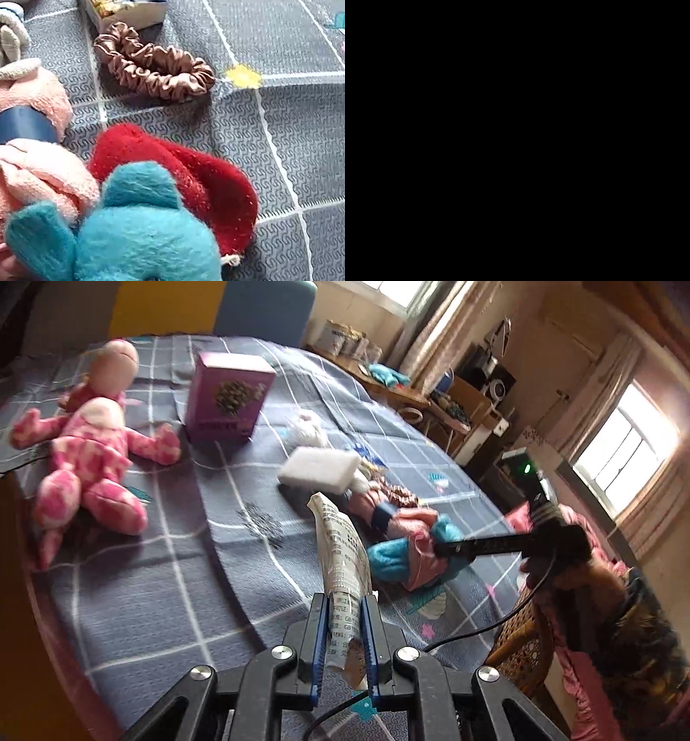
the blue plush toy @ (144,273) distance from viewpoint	10.1 cm
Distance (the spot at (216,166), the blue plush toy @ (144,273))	7.1 cm
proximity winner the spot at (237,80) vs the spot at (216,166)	the spot at (216,166)
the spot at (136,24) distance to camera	23.5 cm
